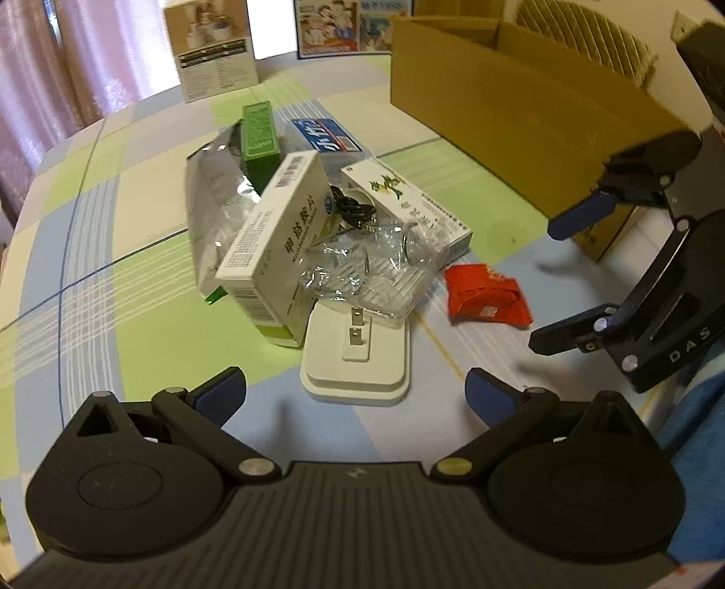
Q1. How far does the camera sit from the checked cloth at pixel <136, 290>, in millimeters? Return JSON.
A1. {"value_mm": 249}

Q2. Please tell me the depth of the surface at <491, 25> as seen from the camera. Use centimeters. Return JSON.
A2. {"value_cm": 36.7}

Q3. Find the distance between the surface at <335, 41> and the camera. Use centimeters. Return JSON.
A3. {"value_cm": 52.1}

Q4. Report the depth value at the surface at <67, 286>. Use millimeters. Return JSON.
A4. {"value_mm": 250}

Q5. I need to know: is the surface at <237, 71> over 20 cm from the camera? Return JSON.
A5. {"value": true}

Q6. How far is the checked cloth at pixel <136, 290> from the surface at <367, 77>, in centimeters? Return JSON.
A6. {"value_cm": 46.8}

